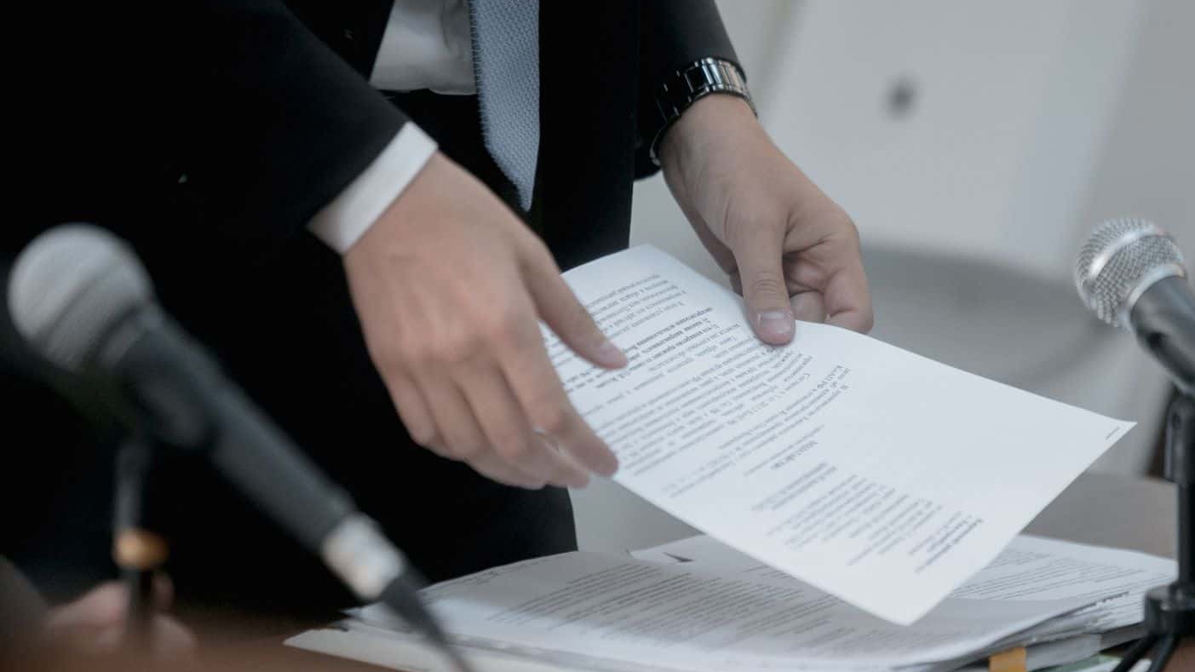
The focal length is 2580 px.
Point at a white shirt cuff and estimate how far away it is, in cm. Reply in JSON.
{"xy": [373, 189], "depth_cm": 125.5}
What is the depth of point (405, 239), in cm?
124.0
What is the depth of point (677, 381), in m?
1.36
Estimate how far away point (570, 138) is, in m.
1.60
